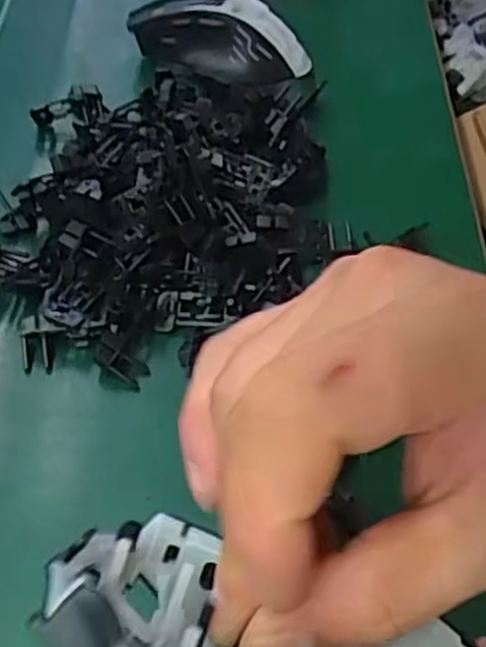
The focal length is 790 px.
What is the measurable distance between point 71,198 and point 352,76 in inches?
9.03

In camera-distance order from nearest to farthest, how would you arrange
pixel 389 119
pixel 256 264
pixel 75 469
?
pixel 75 469
pixel 256 264
pixel 389 119

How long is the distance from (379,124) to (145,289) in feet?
0.703

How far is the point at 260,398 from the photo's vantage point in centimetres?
15.6

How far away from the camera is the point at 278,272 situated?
387 millimetres

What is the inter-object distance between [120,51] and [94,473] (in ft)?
1.025

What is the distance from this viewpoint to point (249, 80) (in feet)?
1.572

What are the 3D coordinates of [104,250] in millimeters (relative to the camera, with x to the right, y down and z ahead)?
(-69, -36, 388)

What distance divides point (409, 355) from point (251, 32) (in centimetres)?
36.1

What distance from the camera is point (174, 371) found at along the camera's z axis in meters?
0.366

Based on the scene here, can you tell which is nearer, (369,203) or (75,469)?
(75,469)

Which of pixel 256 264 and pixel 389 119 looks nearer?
pixel 256 264

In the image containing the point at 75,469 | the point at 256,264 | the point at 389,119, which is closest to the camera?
the point at 75,469

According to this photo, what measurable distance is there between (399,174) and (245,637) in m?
0.416

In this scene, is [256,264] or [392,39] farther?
[392,39]

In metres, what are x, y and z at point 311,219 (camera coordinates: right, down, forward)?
(0.037, -0.056, 0.439)

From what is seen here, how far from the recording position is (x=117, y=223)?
392mm

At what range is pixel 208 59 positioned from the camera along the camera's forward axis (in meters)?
0.480

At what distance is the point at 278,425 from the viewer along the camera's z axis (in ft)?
0.509

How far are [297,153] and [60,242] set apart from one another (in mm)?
137

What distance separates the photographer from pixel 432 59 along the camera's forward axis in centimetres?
53.9

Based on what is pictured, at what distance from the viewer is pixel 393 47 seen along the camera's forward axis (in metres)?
0.558

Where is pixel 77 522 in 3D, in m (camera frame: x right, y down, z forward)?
(-0.069, 0.083, 0.317)
